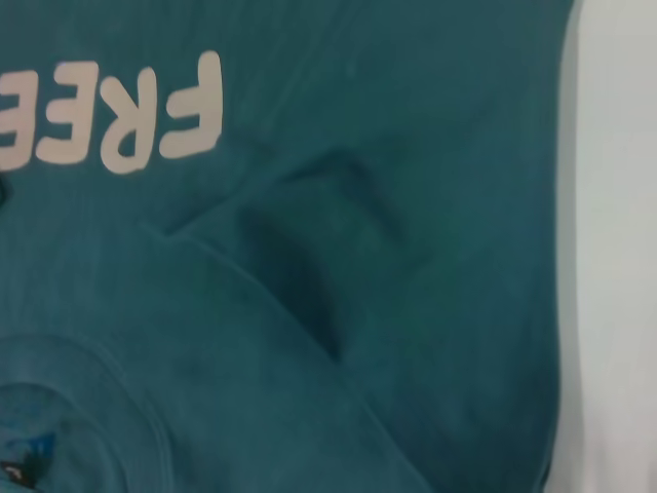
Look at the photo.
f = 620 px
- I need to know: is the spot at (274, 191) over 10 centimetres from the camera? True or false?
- True
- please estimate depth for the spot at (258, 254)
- ~26.4 centimetres
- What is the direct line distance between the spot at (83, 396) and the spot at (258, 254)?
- ~11.0 centimetres
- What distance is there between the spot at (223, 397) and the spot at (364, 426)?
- ~6.4 centimetres
